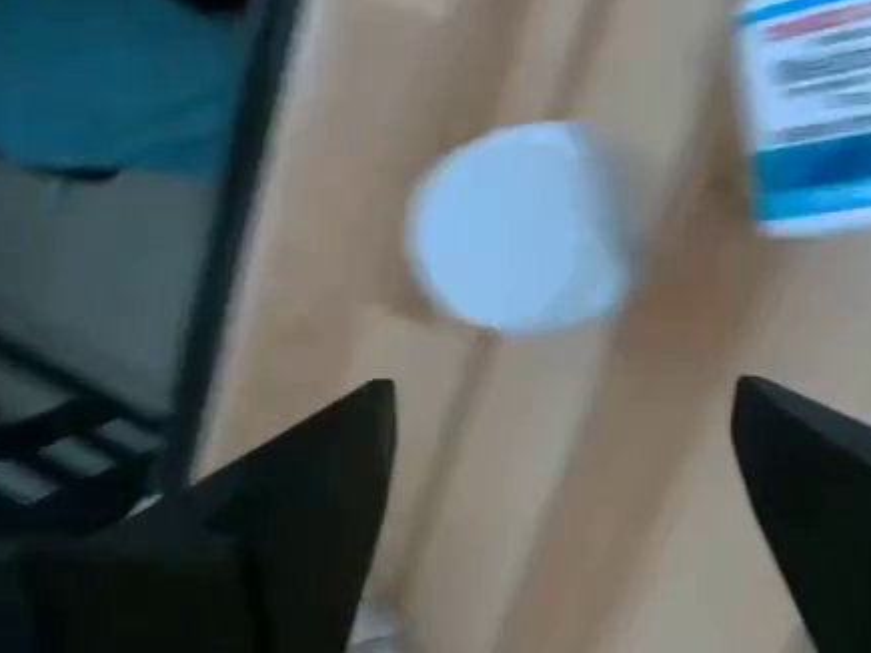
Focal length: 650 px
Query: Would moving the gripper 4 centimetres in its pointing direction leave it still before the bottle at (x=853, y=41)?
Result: Yep
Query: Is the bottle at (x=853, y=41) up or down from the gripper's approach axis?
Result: Up
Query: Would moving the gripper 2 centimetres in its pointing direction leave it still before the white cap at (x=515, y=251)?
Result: Yep
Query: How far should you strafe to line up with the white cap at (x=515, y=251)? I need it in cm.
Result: 1.0 centimetres left
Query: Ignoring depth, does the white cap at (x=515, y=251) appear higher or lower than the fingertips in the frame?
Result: Higher
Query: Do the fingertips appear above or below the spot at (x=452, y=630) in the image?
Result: Above
